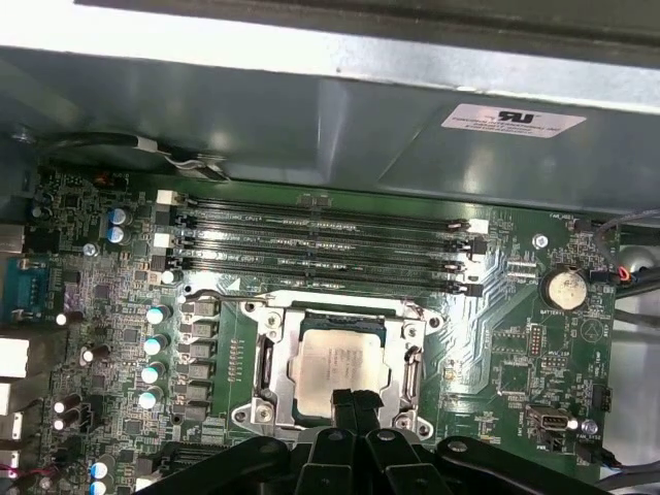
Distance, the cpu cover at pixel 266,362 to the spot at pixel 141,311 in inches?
3 inches
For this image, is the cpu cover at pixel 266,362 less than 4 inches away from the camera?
No
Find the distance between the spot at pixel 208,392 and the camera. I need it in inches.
8 inches
